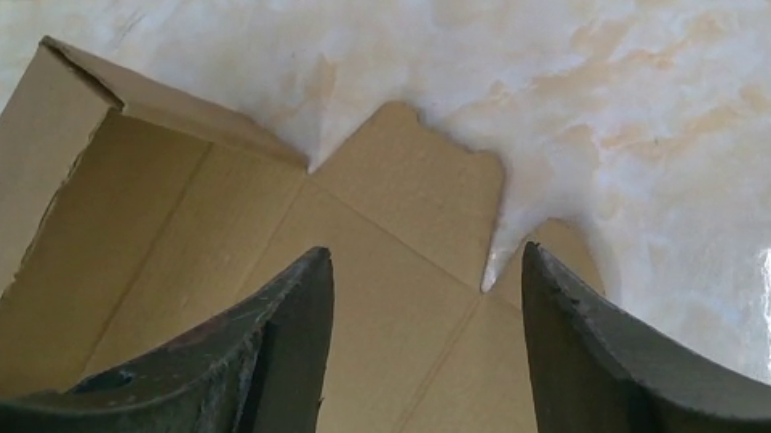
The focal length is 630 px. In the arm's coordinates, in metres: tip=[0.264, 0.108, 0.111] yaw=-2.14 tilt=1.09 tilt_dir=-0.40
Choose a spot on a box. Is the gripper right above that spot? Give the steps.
Box: pixel (124, 206)
Going straight down, the gripper lands at: (510, 271)
Offset right in the picture ≈ -0.152 m
Offset up in the picture ≈ 0.026 m
Picture right, in the arm's axes = (cos(yaw), sin(yaw)) = (cos(-2.14), sin(-2.14)) = (-0.539, -0.842)
Picture up, in the arm's axes = (-sin(yaw), cos(yaw)) = (0.842, -0.539)
Move = offset right · picture right + offset up · picture up = -0.152 · (-0.539, -0.842) + 0.026 · (0.842, -0.539) = (0.104, 0.114) m
Target = tip + move = (0.264, 0.108) + (0.104, 0.114) = (0.368, 0.222) m
Length of the move = √(0.104² + 0.114²) = 0.154 m
Lined up (within 0.02 m)? 0.154 ≥ 0.02, so no
